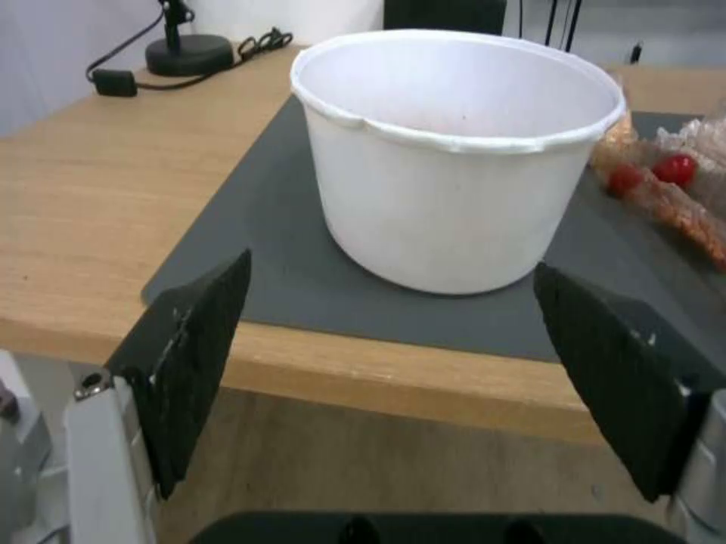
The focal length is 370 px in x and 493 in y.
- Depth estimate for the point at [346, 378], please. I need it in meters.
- 0.21 meters.
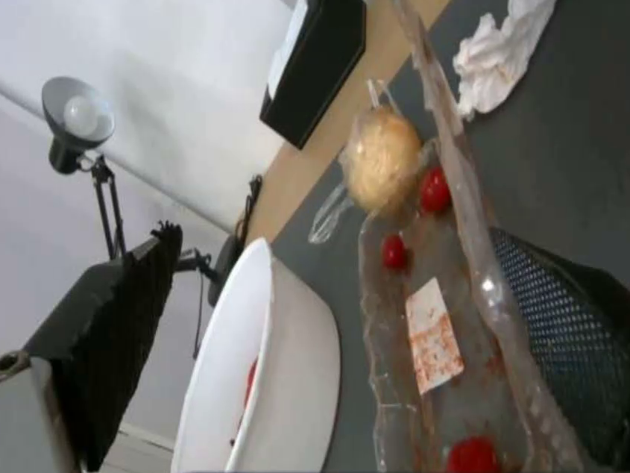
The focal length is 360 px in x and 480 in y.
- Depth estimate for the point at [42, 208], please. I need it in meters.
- 0.90 meters.
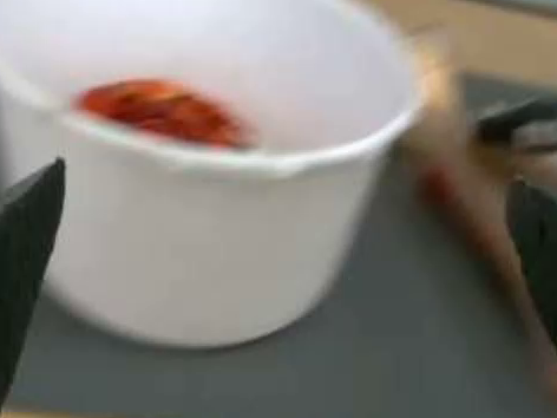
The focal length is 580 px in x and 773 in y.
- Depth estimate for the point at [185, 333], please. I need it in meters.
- 0.26 meters.
